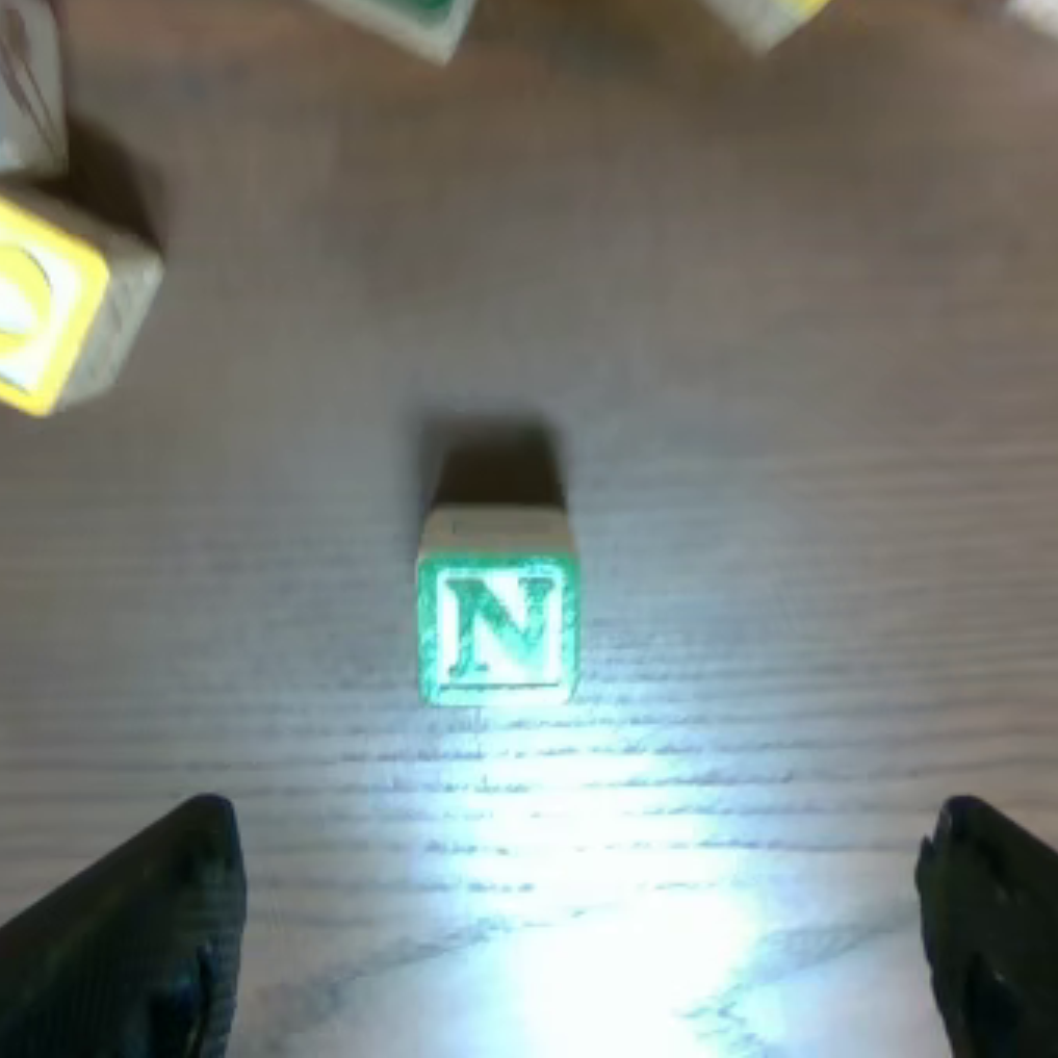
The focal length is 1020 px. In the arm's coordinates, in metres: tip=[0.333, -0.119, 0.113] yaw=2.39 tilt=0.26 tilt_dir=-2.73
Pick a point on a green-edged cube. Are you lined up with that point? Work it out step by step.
Green-edged cube: at (494, 563)
Spot straight below the gripper: (518, 574)
Offset right in the image ≈ -0.004 m
Offset up in the image ≈ 0.003 m
Image right, in the arm's axes = (cos(yaw), sin(yaw)) = (cos(2.39), sin(2.39)) = (-0.731, 0.683)
Image up, in the arm's axes = (-sin(yaw), cos(yaw)) = (-0.683, -0.731)
Move = offset right * image right + offset up * image up = -0.004 * (-0.731, 0.683) + 0.003 * (-0.683, -0.731) = (0.001, -0.005) m
New position = tip + move = (0.333, -0.119) + (0.001, -0.005) = (0.334, -0.124) m
Distance to move = sqrt(0.001^2 + (-0.005)^2) = 0.005 m
Lined up (within 0.02 m)? 0.005 < 0.02, so yes
